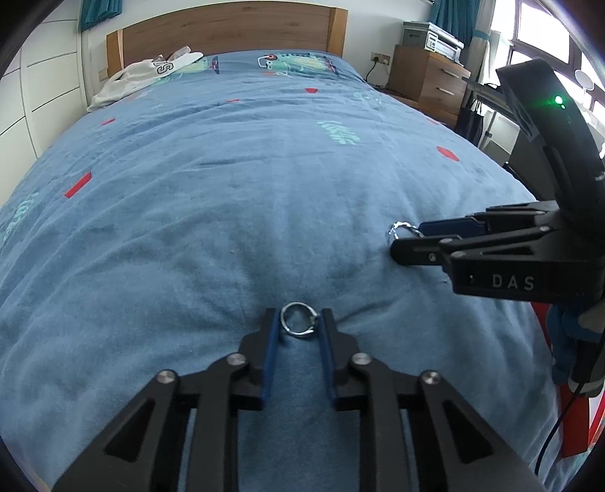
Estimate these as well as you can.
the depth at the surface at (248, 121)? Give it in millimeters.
Roughly 288 millimeters
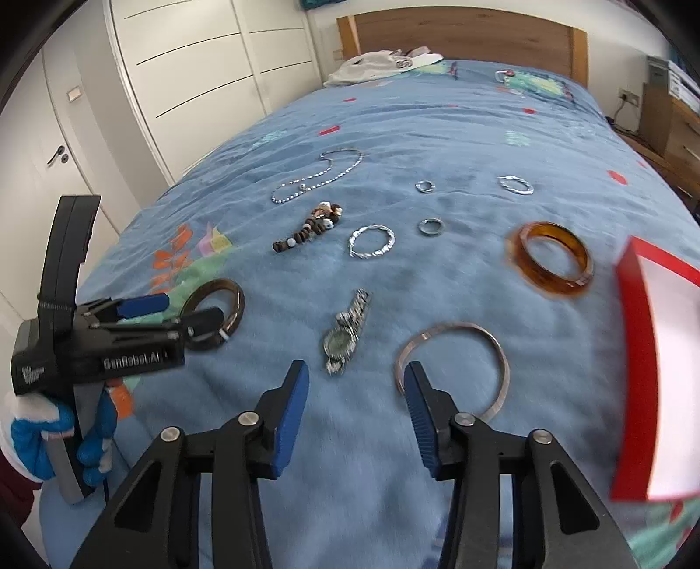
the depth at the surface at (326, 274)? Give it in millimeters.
Roughly 222 millimeters
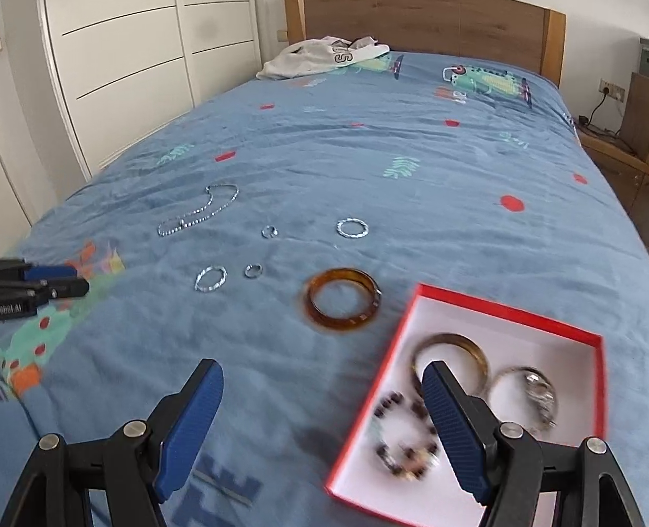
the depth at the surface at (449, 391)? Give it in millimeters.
Roughly 87 millimeters
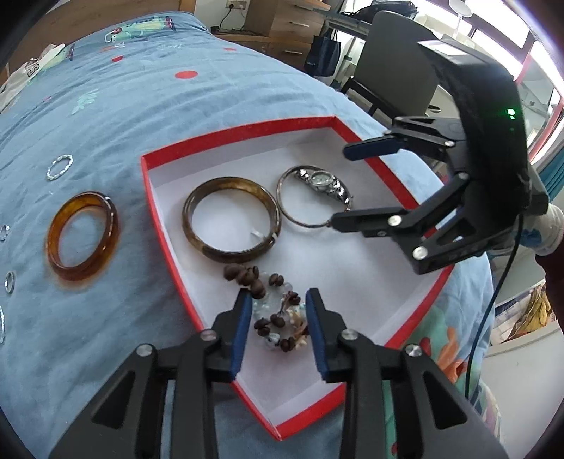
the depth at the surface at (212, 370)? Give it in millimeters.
Roughly 65 millimeters
